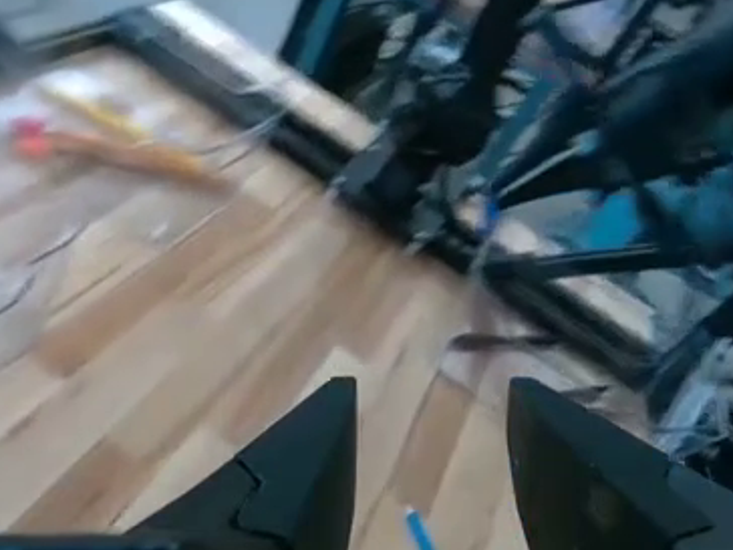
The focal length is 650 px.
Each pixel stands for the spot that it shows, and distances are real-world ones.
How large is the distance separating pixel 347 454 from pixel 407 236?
63.6 centimetres

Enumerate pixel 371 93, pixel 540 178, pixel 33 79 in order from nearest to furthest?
pixel 540 178 → pixel 33 79 → pixel 371 93

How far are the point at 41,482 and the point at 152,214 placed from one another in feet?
0.867

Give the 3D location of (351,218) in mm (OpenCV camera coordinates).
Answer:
(-16, -60, 706)

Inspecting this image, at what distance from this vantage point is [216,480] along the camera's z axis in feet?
0.227

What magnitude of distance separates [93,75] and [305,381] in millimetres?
409

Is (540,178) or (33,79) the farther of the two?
(33,79)

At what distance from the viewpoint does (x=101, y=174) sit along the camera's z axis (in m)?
0.592

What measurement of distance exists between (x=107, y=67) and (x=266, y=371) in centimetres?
40.8

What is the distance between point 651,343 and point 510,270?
0.195 m

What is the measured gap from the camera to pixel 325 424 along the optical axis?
85 millimetres

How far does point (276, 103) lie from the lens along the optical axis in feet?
2.588

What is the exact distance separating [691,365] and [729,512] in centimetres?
66.4

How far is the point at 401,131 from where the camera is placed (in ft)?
2.271

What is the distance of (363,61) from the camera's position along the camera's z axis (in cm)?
237.0

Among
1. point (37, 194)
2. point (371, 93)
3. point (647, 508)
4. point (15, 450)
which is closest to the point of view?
point (647, 508)

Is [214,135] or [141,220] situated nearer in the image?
[141,220]

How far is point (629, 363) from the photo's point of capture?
707mm

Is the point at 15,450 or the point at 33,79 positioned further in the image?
the point at 33,79

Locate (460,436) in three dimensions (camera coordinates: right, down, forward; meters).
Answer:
(0.080, 0.138, 0.550)

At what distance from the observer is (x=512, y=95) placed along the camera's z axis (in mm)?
654

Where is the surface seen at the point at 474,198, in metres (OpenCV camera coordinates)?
(0.125, -0.088, 0.755)

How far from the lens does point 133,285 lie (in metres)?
0.519
